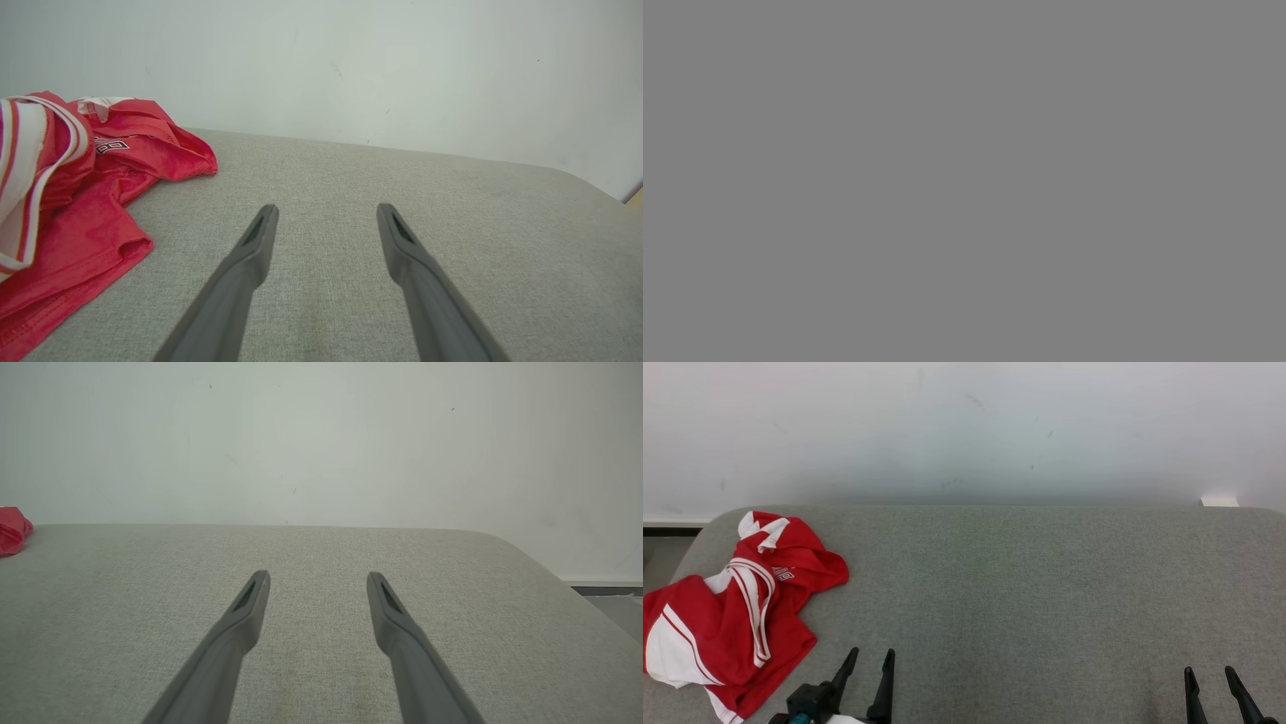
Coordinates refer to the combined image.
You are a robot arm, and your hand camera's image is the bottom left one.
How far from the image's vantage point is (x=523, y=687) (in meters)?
0.186

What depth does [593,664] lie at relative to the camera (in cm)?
20.8

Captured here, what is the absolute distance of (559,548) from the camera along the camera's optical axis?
2.392ft

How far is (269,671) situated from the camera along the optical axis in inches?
7.41

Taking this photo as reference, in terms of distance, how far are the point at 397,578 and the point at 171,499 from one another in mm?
654

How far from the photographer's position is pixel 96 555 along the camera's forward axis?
1.172ft

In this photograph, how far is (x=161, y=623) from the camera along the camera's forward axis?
0.233 m

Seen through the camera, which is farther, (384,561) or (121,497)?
(121,497)

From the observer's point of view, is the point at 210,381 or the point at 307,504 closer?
the point at 210,381

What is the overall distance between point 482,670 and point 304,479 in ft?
1.791

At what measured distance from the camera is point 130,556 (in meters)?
0.349

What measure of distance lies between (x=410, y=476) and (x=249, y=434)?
407mm

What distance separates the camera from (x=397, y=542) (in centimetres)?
38.4

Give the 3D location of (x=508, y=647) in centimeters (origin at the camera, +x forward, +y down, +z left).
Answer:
(21.7, 9.2, -16.5)

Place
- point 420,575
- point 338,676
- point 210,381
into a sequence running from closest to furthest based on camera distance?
point 338,676 < point 420,575 < point 210,381

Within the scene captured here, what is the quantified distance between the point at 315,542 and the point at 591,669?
0.316m

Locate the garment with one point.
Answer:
[11, 531]

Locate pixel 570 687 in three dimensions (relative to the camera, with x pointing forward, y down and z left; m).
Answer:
(0.187, 0.115, -0.197)
